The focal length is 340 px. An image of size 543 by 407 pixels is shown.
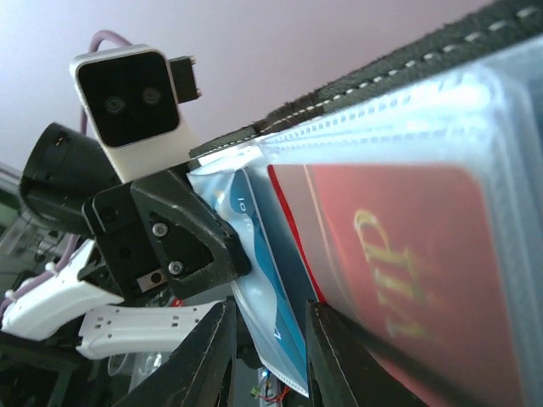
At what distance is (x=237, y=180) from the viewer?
3.90 inches

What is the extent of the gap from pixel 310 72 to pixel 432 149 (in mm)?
543

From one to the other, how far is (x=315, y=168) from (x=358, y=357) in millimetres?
37

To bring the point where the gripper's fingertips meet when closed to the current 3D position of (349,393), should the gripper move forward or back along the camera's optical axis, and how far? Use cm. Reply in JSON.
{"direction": "back", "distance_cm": 4.3}

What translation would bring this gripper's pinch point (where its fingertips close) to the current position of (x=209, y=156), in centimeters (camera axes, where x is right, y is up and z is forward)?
(-2.2, 5.0, 2.5)

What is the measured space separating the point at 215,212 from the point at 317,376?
6.7cm

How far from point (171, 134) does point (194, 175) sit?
0.200 ft

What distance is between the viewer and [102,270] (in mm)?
297

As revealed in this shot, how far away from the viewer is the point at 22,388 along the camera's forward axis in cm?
265.4

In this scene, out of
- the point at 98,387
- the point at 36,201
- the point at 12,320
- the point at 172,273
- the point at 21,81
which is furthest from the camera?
the point at 98,387

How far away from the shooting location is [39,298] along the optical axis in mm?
349

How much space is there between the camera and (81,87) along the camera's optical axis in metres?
0.15

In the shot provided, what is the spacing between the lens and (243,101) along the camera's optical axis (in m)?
0.57

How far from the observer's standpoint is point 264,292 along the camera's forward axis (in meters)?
0.11

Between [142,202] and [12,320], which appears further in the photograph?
[12,320]

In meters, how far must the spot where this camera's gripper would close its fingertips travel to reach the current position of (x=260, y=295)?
0.02

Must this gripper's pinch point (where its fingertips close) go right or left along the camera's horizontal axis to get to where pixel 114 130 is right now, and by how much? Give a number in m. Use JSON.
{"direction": "left", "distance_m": 0.077}

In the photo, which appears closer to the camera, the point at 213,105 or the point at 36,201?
the point at 36,201

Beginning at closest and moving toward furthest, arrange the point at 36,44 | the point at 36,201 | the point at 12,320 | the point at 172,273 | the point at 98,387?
the point at 172,273 → the point at 36,201 → the point at 12,320 → the point at 36,44 → the point at 98,387

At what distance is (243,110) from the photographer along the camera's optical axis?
58.4 cm

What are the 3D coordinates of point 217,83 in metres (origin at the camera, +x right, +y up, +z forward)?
(-0.085, 0.193, 0.548)

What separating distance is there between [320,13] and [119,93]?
42.8 centimetres

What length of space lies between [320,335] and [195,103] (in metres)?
0.55

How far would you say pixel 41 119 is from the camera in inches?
21.95

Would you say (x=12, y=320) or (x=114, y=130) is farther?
(x=12, y=320)

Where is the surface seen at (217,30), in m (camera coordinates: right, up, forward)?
(-0.077, 0.254, 0.493)

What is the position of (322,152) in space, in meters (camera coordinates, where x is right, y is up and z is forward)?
(0.010, 0.010, 0.065)
